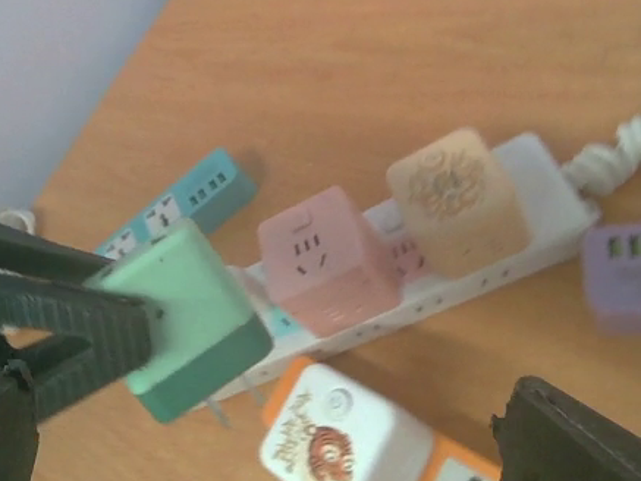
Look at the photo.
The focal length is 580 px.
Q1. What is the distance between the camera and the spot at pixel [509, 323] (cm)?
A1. The camera is 35.2 cm from the spot at pixel [509, 323].

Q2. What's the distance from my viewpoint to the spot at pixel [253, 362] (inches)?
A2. Somewhere near 6.5 in.

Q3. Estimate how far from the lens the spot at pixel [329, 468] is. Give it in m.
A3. 0.264 m.

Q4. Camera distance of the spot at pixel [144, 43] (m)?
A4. The spot at pixel [144, 43] sits about 0.723 m away.

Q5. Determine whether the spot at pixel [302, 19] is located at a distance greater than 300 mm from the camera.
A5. Yep

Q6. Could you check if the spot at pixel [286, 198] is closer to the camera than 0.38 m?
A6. Nope

